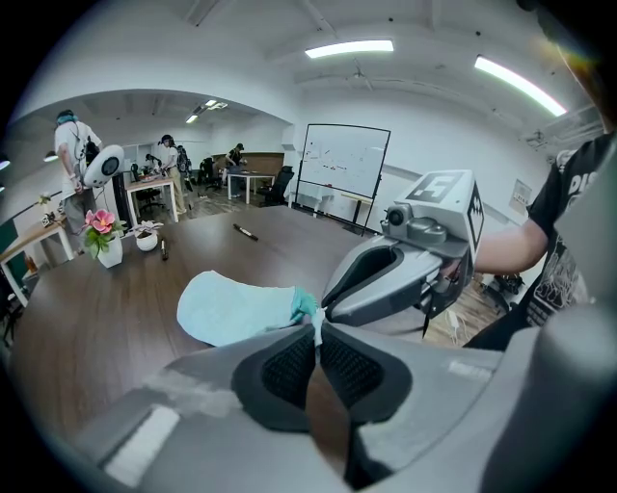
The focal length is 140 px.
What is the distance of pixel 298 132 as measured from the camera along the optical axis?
9.073 feet

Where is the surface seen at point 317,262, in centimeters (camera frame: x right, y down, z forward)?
(1.2, 2.8, 38.4)

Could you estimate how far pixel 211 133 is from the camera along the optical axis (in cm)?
379.8

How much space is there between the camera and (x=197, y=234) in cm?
39.2

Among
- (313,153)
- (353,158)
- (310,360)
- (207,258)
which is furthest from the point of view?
(313,153)

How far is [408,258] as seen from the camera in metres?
0.116

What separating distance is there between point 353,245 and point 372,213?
2453 millimetres

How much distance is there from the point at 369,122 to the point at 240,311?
328.4cm

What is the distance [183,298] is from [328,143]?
7.173 ft

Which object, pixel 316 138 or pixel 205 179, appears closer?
pixel 316 138

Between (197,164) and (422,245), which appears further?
(197,164)

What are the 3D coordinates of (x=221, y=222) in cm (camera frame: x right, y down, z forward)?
(-34.8, -11.0, 49.3)

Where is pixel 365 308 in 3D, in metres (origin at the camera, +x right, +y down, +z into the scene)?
(0.039, 0.042, 0.100)

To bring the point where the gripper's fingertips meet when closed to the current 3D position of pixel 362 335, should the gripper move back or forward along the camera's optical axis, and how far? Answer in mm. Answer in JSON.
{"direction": "back", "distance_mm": 27}

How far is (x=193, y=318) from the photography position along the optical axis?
0.172 meters

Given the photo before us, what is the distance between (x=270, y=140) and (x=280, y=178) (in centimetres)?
132.7

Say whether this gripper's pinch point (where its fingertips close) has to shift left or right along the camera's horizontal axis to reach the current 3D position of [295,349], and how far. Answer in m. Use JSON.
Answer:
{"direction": "left", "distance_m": 0.019}

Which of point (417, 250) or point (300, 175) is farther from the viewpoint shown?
point (300, 175)

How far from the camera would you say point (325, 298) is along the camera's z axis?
12.3 centimetres

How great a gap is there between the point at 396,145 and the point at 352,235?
2.600 metres

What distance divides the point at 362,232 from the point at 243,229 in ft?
8.326

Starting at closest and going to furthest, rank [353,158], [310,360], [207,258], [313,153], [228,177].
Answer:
[310,360]
[207,258]
[353,158]
[313,153]
[228,177]

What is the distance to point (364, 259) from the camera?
150 mm

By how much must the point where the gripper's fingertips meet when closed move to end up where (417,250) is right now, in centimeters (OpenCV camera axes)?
(8.8, -5.4, 0.7)

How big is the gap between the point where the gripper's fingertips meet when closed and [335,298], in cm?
2.0

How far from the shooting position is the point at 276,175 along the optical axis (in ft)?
11.488

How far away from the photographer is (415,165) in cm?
196.1
